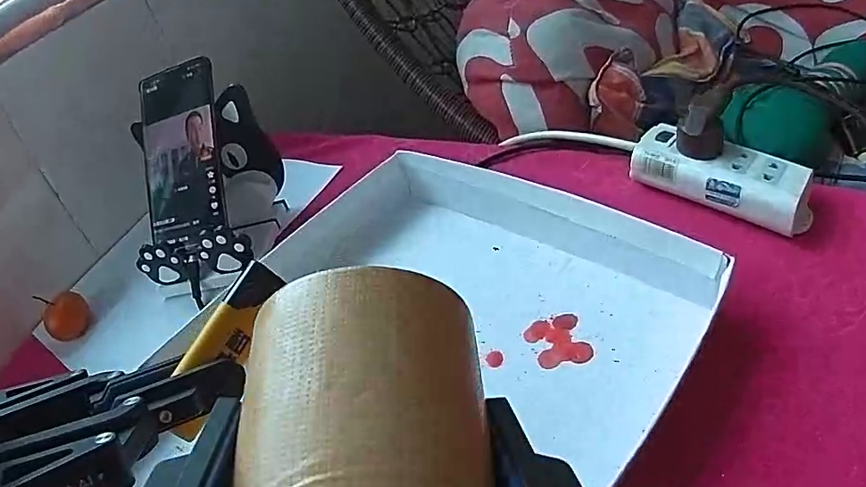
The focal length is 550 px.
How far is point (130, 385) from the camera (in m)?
0.208
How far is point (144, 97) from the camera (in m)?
0.433
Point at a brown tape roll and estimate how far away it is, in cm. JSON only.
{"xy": [364, 445], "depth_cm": 8.6}
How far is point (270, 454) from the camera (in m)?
0.090
